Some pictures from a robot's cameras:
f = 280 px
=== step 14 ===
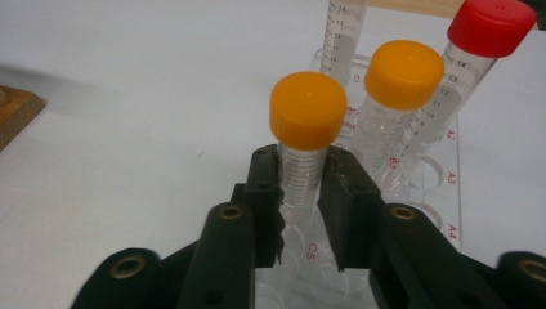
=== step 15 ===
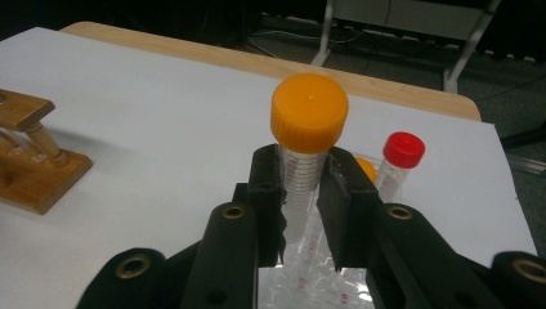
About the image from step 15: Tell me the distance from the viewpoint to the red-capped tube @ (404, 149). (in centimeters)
15.1 centimetres.
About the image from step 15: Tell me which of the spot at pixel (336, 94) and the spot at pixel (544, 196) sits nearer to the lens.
The spot at pixel (336, 94).
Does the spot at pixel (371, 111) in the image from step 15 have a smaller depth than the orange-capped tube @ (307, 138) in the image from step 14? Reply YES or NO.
NO.
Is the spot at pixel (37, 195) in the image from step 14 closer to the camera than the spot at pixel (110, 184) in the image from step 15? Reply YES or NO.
YES.
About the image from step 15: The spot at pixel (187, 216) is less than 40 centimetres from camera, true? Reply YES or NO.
YES.
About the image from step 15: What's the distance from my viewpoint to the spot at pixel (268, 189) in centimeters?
7.5 centimetres.
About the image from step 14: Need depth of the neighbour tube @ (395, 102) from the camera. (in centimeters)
8.3 centimetres.
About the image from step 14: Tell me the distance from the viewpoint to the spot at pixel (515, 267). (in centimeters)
5.6 centimetres.
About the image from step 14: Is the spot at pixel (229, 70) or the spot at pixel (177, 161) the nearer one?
The spot at pixel (177, 161).
